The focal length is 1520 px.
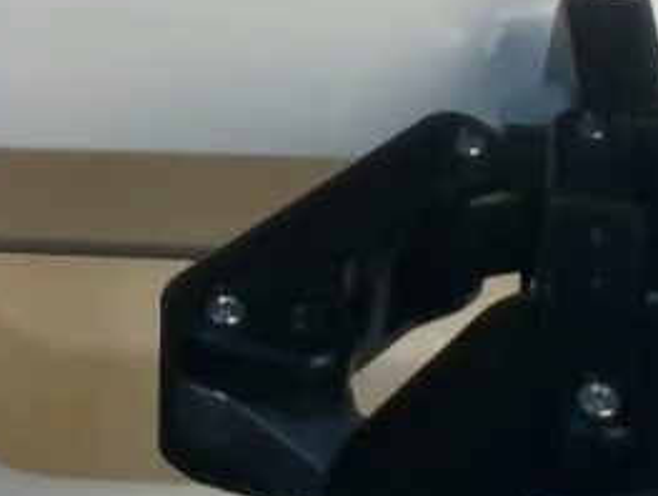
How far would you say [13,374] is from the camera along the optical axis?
505 millimetres

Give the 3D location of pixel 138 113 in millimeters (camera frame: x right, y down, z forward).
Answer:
(-35, -25, 281)

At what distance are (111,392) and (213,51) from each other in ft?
0.834

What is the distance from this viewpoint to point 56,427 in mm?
462

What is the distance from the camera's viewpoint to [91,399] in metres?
0.506

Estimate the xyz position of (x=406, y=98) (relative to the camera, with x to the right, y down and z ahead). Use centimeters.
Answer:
(1.5, -2.9, 29.6)

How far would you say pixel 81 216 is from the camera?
27.3 centimetres

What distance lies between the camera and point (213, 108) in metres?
0.284

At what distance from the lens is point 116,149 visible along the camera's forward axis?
0.280 meters

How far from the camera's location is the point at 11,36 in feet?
0.924

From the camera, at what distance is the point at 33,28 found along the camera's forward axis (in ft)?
0.925

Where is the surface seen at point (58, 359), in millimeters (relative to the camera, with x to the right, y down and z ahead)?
(-94, 39, 534)

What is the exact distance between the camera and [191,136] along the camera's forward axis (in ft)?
0.926
